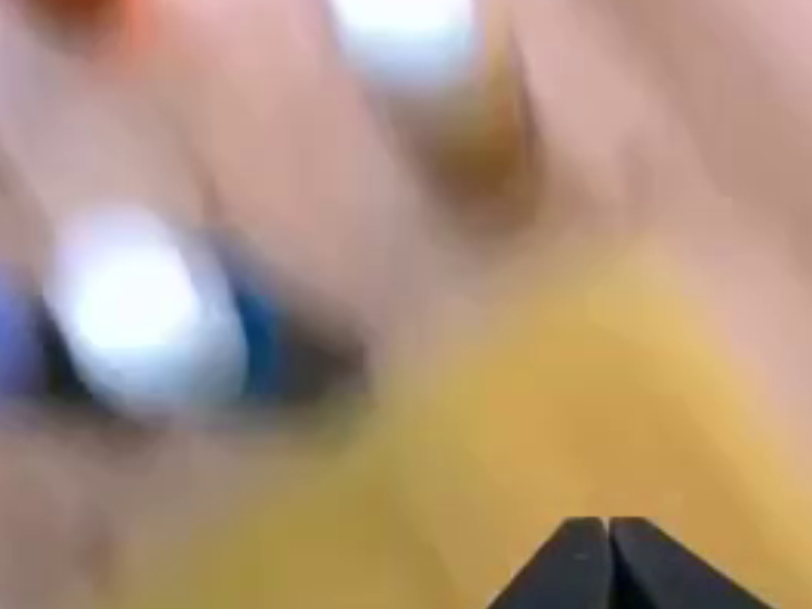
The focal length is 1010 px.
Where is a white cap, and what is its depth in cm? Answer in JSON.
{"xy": [143, 299], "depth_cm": 18.2}
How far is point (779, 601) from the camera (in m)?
0.255
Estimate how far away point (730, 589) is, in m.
0.087
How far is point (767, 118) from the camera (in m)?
0.268
